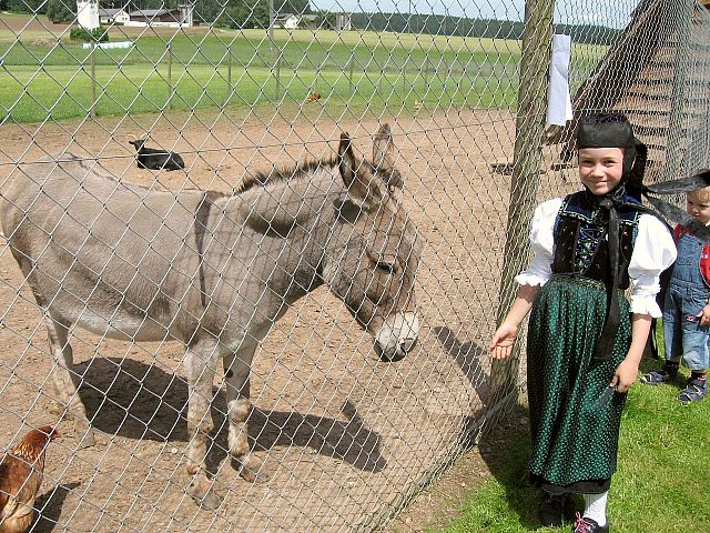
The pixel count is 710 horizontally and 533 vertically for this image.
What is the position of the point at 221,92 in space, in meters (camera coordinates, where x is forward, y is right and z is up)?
(21.86, -4.53, 5.88)

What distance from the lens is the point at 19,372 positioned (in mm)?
4504

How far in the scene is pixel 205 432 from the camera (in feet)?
11.3

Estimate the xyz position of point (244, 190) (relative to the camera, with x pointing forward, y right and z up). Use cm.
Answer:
(327, -56, 38)

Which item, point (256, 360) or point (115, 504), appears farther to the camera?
point (256, 360)

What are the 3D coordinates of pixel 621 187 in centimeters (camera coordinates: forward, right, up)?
(269, 111, 33)

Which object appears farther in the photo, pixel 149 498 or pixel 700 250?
pixel 700 250

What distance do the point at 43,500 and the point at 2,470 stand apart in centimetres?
61

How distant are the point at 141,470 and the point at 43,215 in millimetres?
1576

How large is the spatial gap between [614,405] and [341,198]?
156cm

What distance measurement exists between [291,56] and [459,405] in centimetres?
1288

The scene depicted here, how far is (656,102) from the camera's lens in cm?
849

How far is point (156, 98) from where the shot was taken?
19516 mm

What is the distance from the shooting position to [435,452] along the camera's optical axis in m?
3.63

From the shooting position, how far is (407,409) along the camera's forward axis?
166 inches

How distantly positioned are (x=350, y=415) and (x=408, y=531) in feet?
3.71

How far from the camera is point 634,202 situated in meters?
2.70

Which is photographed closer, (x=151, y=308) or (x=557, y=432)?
(x=557, y=432)

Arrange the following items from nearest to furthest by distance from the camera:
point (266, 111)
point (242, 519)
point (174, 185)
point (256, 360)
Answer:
1. point (242, 519)
2. point (256, 360)
3. point (174, 185)
4. point (266, 111)

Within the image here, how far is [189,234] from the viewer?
10.9 ft

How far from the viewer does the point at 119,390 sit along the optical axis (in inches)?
177

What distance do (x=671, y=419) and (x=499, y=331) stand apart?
194 cm

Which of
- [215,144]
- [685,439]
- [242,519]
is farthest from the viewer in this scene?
[215,144]
